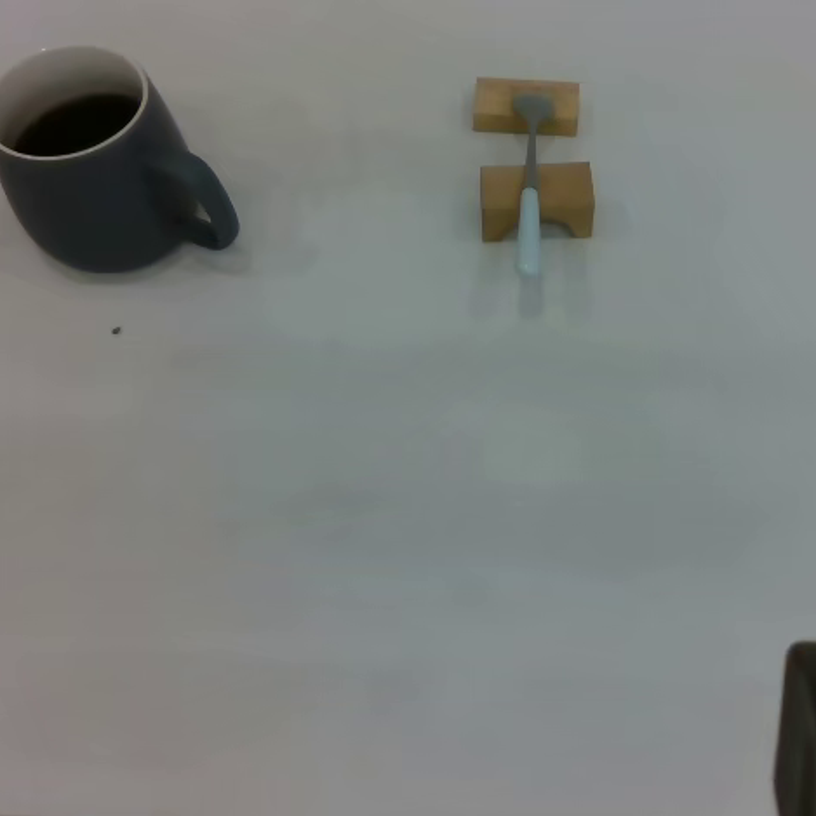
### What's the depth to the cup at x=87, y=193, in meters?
0.517 meters.

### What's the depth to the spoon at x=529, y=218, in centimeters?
55.6 centimeters.

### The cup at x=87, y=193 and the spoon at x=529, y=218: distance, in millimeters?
219 millimeters.

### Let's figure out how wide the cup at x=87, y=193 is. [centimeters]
9.5 centimeters.

